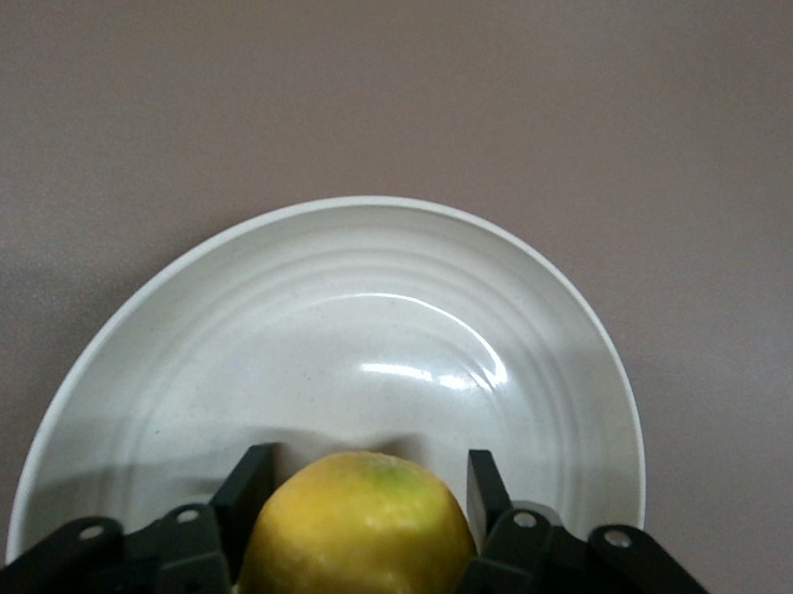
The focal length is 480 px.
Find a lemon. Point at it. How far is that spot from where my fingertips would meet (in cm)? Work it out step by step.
Where the fingertips would meet: pixel (370, 483), depth ≈ 16.4 cm
Lemon: pixel (364, 520), depth ≈ 11.5 cm
Ahead = object depth − fingertip depth = 11.5 − 16.4 = -4.9 cm
Right of the fingertips ≈ 0.2 cm
Down from the fingertips ≈ -1.0 cm
Straight-line distance = √(ahead² + right² + down²) = √((-4.9)² + 0.2² + (-1.0)²) = 5.0 cm
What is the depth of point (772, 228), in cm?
24.3
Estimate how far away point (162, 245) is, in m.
0.151
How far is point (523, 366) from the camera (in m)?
0.176
